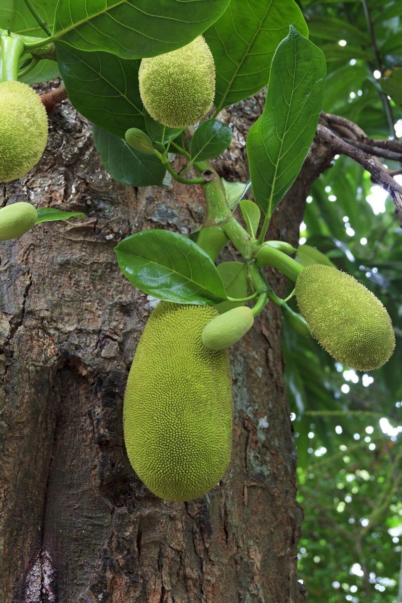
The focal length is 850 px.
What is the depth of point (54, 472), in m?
1.100
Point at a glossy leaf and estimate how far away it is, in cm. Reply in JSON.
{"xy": [287, 119], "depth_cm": 98.2}
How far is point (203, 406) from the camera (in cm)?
93.9
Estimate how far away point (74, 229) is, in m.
1.224
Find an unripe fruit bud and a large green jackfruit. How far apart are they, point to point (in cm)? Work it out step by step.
Unripe fruit bud: pixel (345, 317), depth ≈ 89.6 cm
Large green jackfruit: pixel (179, 405), depth ≈ 92.9 cm
Offset in the image plane ≈ 20.0 cm
Depth offset = 92.9 − 89.6 = 3.3 cm
Total distance = √(offset in the image plane² + depth offset²) = √(20.0² + 3.3²) = 20.3 cm
